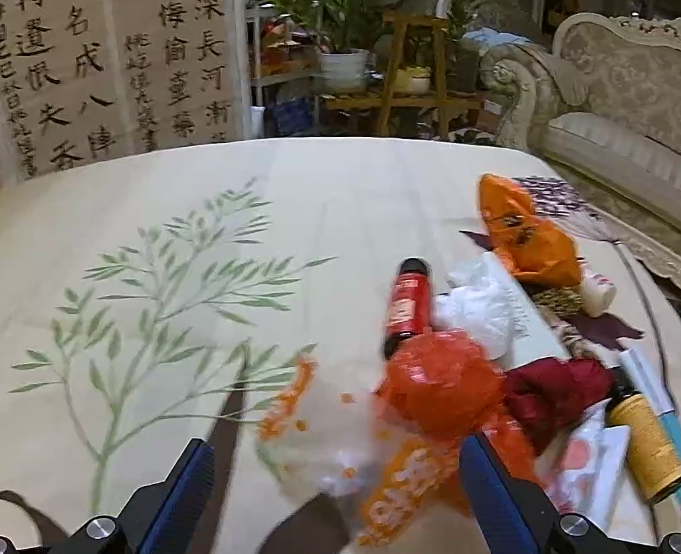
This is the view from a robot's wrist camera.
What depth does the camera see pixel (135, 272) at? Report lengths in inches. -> 9.9 in
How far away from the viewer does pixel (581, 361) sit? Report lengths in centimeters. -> 16.9 cm
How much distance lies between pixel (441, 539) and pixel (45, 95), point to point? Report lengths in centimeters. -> 96.4 cm
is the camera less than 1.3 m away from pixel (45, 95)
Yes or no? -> yes
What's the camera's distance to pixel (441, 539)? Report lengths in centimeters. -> 12.6 cm
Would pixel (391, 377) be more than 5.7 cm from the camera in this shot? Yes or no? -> yes
